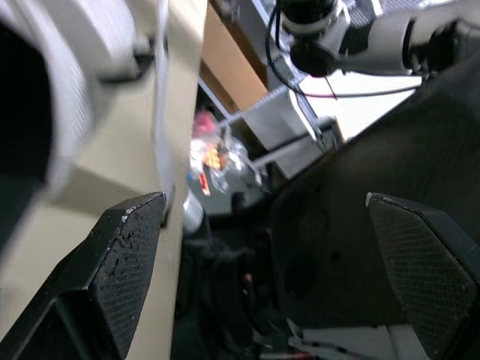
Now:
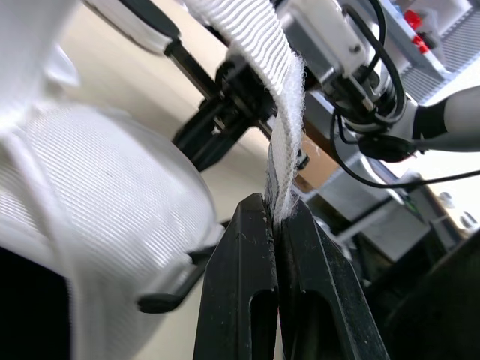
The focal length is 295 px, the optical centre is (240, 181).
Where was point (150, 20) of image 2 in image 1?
out of view
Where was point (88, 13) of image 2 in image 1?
out of view
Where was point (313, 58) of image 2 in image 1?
out of view
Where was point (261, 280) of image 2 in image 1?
on the gripper
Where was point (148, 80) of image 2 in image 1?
out of view
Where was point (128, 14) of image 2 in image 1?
out of view
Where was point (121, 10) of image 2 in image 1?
out of view
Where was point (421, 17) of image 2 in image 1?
out of view
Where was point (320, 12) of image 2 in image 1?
out of view
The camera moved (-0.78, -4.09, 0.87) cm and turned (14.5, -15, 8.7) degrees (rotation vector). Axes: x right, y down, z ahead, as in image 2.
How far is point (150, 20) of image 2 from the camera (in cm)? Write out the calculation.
Same point in image 1: out of view, so can't triangulate
Estimated depth: about 32.7 cm
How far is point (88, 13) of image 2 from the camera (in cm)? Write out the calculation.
Same point in image 1: out of view, so can't triangulate
Estimated depth: about 29.6 cm
